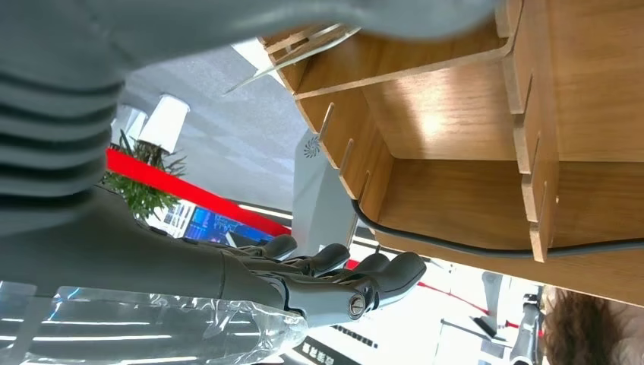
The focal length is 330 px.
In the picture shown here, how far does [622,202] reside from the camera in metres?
0.15

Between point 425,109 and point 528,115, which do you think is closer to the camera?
point 528,115

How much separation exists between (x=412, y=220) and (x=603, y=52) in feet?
0.39

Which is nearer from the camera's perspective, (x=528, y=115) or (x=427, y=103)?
(x=528, y=115)

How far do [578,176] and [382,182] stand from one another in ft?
0.34

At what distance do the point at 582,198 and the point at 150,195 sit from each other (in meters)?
2.91

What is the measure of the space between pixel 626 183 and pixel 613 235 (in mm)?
26

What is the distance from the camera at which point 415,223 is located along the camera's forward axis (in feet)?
0.66

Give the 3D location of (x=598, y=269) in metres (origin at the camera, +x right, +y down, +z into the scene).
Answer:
(0.123, 0.037, 0.143)

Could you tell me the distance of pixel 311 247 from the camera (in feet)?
3.52

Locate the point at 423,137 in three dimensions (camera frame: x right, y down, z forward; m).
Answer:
(0.062, -0.030, 0.199)

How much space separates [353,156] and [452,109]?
5.8cm

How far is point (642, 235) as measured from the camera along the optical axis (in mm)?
139

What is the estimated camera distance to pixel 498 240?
0.17 meters

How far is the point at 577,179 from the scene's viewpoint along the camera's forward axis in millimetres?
160

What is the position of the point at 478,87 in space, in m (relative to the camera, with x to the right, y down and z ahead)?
(0.075, -0.047, 0.156)

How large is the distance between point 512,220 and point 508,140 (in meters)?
0.04

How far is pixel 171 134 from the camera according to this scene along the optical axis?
2.72 metres

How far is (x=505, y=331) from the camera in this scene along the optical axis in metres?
2.90

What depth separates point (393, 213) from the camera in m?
0.21
